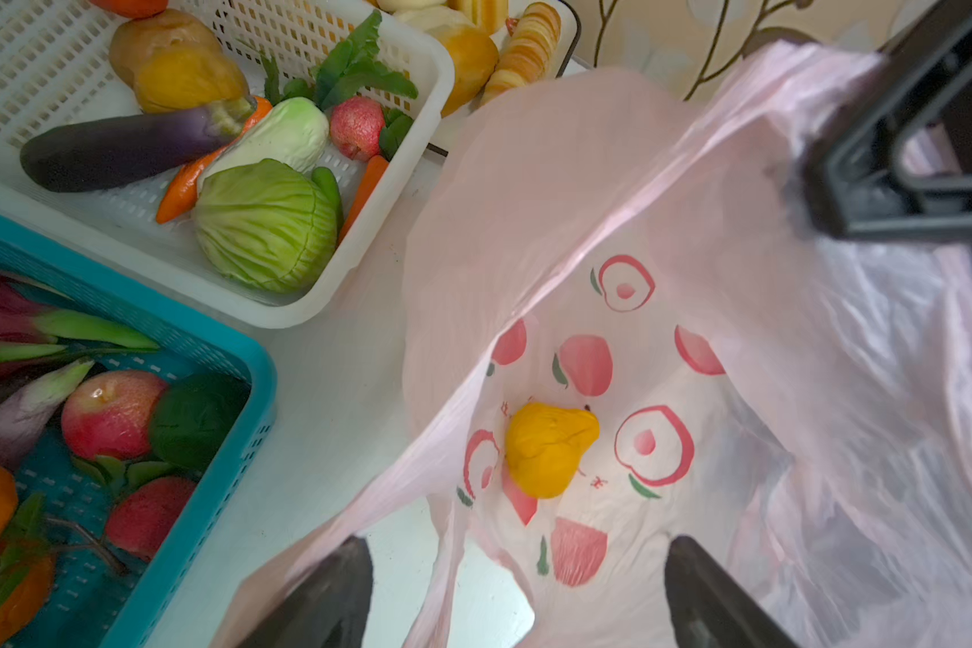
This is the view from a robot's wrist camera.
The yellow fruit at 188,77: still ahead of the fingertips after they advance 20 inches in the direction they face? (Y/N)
N

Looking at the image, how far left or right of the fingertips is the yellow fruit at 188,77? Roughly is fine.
From here, 11 inches to the left.

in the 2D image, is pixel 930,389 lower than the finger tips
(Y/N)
N.

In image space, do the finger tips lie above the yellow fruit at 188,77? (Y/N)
N.

